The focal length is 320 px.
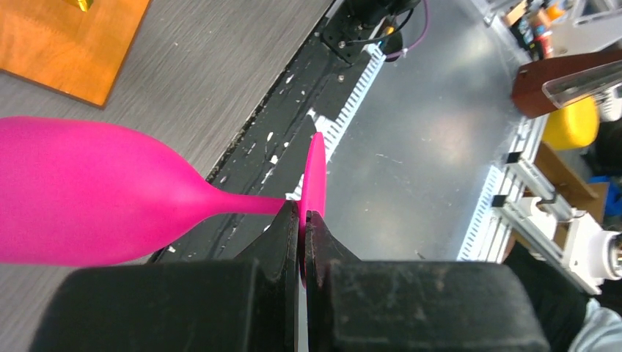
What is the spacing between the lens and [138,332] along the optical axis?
30 millimetres

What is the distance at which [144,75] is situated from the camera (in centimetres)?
38.6

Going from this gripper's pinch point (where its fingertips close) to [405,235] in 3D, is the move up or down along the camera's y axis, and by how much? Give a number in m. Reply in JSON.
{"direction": "down", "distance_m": 0.085}

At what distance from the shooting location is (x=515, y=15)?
2.395 feet

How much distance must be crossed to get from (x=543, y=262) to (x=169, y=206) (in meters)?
1.000

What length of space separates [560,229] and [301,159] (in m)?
0.715

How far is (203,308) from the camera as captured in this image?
35 millimetres

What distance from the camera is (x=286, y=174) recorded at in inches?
18.09

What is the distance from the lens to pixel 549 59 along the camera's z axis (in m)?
0.689

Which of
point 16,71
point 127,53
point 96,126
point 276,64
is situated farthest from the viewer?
point 276,64

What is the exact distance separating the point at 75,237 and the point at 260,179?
30.2 centimetres

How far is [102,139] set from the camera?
0.155 meters

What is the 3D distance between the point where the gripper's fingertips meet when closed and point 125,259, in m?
0.093

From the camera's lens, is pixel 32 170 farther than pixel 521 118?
No

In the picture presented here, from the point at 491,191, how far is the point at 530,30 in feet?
1.374

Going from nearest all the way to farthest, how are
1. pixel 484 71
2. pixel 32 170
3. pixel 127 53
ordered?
pixel 32 170
pixel 127 53
pixel 484 71

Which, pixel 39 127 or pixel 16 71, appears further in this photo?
pixel 16 71

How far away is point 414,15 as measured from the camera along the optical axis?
601 millimetres

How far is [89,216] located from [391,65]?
535 millimetres

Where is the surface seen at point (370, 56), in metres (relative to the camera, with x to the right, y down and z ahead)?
(0.102, -0.207, 0.545)

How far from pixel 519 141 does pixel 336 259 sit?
2.653 ft

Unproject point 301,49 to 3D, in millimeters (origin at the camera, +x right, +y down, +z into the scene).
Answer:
(-14, -199, 494)

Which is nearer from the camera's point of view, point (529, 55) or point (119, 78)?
point (119, 78)

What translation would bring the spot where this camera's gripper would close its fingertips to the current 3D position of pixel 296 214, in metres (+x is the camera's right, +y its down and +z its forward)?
(-0.003, -0.002, -0.011)

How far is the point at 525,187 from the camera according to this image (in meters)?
0.733

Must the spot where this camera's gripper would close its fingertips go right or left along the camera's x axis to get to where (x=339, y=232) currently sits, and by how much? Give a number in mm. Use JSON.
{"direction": "right", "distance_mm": 48}

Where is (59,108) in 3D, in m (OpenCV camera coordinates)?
(-0.277, -0.075, 0.346)
